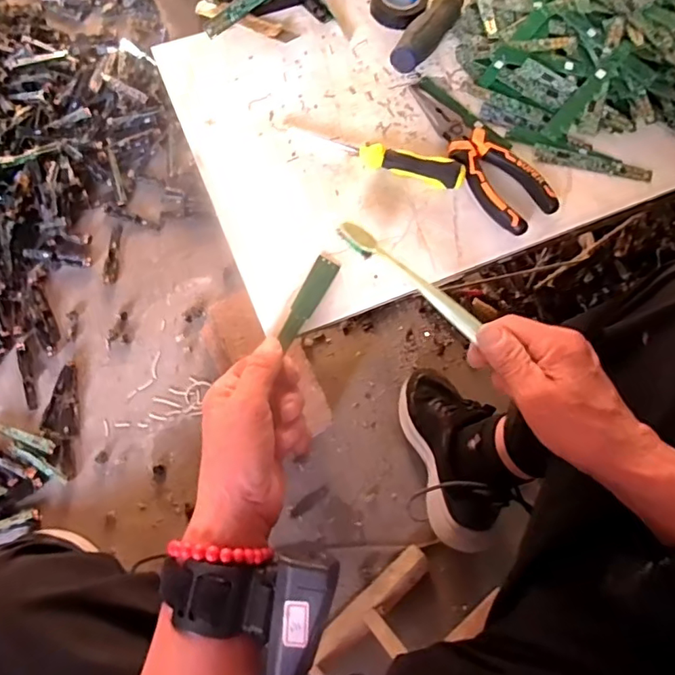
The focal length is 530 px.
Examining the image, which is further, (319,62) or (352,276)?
(319,62)

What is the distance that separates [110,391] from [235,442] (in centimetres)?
53.7

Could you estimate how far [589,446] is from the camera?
0.337 meters

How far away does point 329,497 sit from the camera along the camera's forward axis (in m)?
0.782

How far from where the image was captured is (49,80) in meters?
0.844

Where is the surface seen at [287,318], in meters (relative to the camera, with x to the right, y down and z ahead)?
(-0.038, -0.015, 0.381)

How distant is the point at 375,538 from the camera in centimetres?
77.7

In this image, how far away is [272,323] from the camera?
38.5 cm

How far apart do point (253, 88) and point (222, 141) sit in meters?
0.061

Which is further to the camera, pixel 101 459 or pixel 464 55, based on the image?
pixel 101 459

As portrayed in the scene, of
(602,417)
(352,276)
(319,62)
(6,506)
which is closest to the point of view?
(602,417)

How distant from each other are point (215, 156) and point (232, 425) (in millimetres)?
224

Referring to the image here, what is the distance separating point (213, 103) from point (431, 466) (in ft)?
1.790

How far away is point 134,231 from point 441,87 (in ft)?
1.885

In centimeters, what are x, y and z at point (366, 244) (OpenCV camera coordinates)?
(1.9, -6.9, 38.0)

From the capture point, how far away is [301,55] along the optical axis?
0.446m

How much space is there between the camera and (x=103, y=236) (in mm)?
824

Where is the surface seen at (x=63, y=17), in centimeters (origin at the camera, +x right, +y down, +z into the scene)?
(-50.6, -58.9, 88.6)

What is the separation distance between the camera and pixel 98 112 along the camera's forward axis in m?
0.844

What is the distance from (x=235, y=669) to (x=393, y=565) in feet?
1.603

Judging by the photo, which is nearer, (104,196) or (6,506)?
(6,506)

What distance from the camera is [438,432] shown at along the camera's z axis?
74.8 cm

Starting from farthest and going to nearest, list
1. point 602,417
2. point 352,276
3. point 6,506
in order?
point 6,506 → point 352,276 → point 602,417
